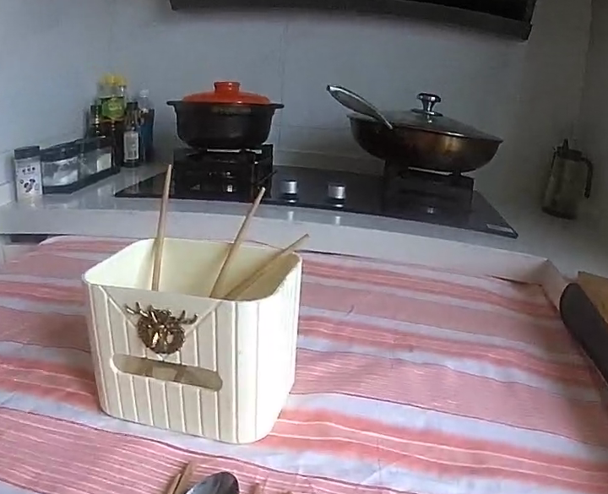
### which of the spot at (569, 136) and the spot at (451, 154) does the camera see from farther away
The spot at (569, 136)

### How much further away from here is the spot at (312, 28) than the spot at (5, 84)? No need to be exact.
385 mm

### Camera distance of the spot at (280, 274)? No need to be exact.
454 mm

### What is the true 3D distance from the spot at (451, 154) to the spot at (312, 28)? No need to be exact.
574 mm

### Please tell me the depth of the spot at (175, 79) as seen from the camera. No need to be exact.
1372 mm

